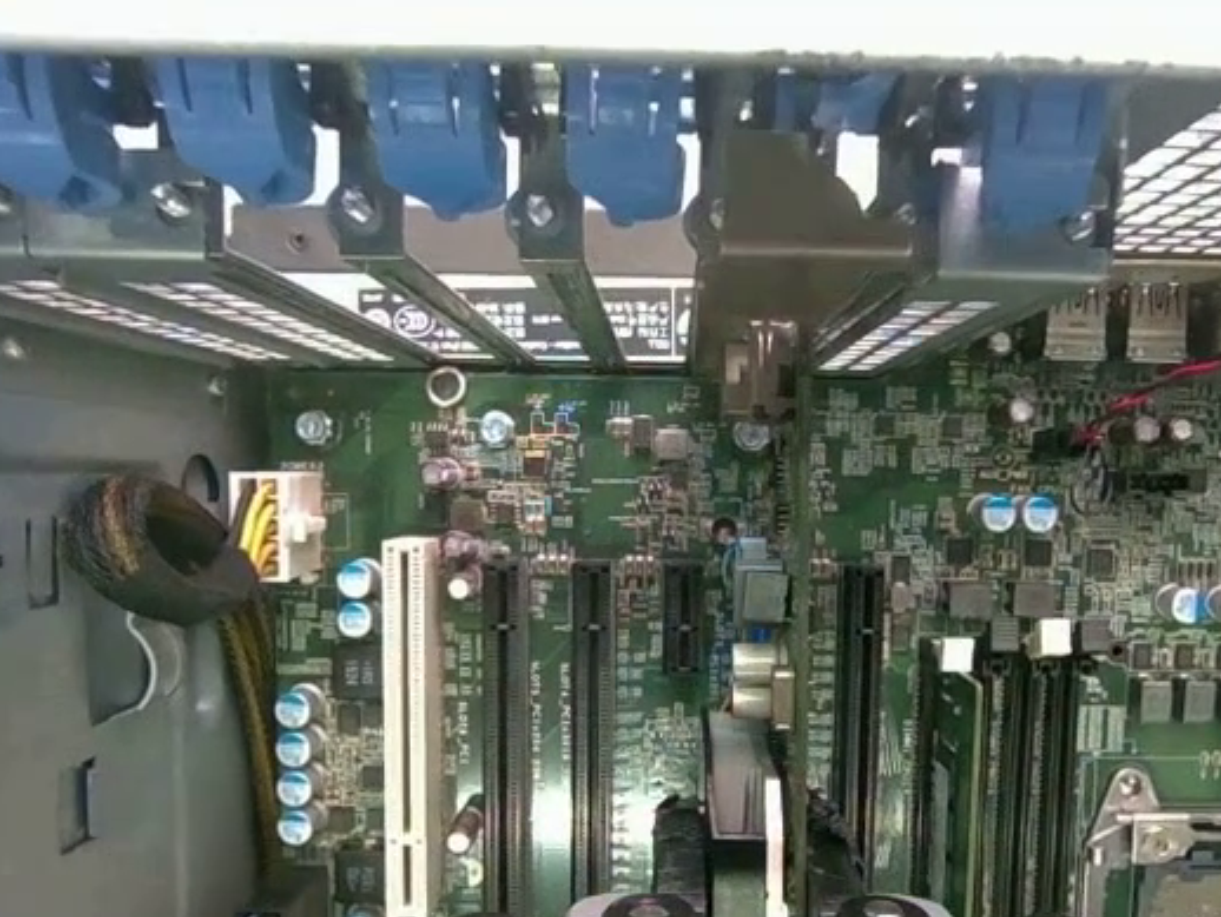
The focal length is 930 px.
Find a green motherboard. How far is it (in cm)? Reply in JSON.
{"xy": [581, 441], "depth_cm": 21.3}
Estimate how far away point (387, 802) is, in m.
0.205
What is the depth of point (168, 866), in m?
0.184
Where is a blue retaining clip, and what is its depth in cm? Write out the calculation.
Location: (439, 123)
Edge pixels: (375, 146), (499, 126)
Size in the image = sqrt((499 - 375)^2 + (146 - 126)^2) = 126 px
True size: about 1.2 cm
Distance = focal length * true size / size in the image = 930 * 1.2 / 126 = 8.9 cm
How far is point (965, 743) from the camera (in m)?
0.193
